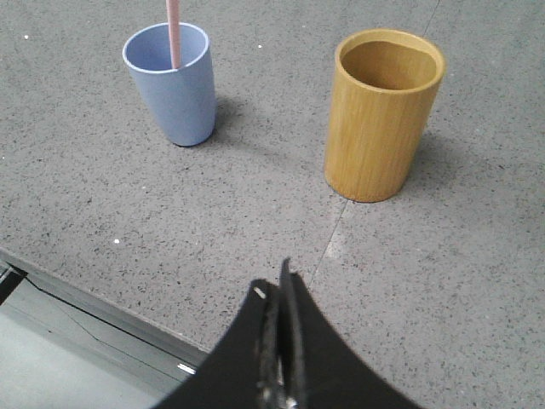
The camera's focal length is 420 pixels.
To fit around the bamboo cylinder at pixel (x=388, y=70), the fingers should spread 0.077 m.
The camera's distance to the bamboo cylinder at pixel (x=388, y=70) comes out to 0.362 m.
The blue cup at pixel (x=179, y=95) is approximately 0.072 m in width.
